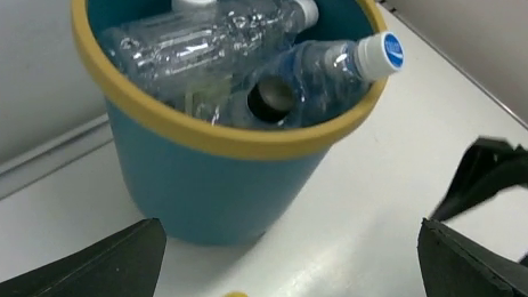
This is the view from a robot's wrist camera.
- To get to the black cap @ column 270, row 99, does the bin @ column 217, row 184 need to travel up or down in the frame?
= up
- Is the black cap @ column 270, row 99 too wide for the robot's fingers, which open to 0.7in? (yes/no)
= yes
